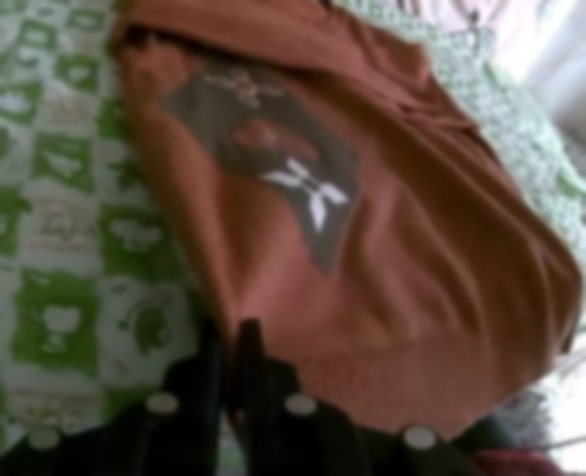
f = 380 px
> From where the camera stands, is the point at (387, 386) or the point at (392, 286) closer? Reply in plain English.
Of the point at (387, 386) and the point at (392, 286), the shallower in depth is the point at (387, 386).
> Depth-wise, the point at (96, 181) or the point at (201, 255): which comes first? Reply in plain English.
Weighing the point at (96, 181) against the point at (201, 255) for camera distance, the nearer is the point at (201, 255).
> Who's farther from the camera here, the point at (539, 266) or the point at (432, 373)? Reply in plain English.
In this photo, of the point at (539, 266) and the point at (432, 373), the more distant one is the point at (539, 266).
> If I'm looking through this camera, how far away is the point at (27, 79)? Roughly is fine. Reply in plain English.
In camera coordinates, the point at (27, 79) has a depth of 21 cm.
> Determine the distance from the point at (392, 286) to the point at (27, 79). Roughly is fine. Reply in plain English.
Between the point at (392, 286) and the point at (27, 79), the distance is 29 cm.
